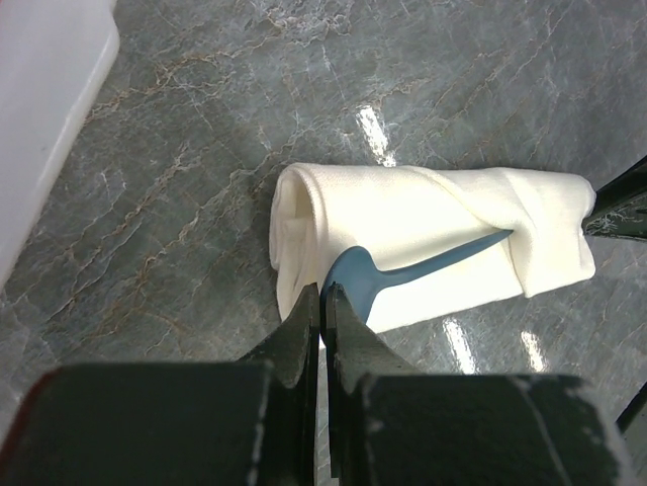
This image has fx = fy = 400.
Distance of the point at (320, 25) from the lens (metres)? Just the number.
0.202
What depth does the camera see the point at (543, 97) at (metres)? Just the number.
0.291
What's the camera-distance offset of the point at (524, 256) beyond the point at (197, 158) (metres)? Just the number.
0.075
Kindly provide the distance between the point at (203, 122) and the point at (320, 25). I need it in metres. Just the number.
0.080
